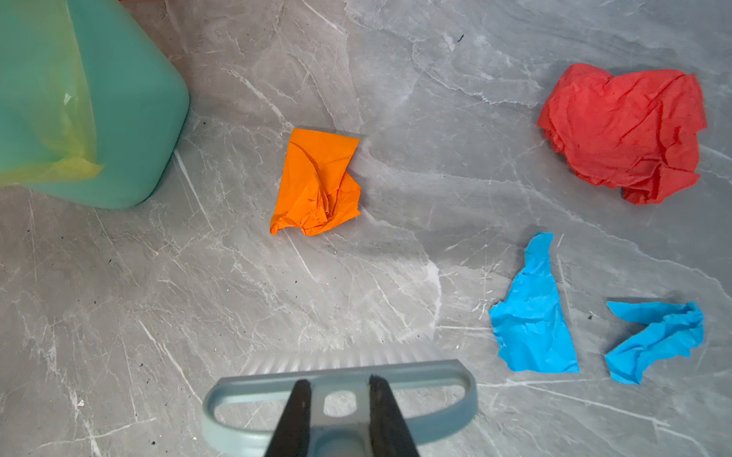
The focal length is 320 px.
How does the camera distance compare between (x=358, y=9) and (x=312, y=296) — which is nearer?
(x=312, y=296)

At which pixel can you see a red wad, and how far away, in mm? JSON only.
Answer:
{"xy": [624, 132], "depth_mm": 279}

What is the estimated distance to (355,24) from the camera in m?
0.373

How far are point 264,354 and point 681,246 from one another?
348 mm

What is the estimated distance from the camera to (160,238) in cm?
34.0

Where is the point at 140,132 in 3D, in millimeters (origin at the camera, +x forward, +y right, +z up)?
(313, -239, 95)

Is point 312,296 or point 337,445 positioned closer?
point 337,445

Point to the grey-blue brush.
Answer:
(437, 377)

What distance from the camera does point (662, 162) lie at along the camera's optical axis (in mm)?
261

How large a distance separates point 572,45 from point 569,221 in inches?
6.69

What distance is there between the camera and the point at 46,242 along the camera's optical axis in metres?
0.365

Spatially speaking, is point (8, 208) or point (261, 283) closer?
point (261, 283)

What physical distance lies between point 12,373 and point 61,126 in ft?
0.936

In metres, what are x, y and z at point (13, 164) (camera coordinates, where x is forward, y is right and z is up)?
(0.229, -0.282, 0.048)

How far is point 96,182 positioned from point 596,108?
0.461 m

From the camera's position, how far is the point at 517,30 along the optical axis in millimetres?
335

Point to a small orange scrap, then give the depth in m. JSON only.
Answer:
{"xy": [317, 182], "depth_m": 0.301}

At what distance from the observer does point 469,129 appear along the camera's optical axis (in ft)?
1.035

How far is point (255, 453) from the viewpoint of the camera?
0.100 metres

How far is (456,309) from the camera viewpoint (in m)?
0.276
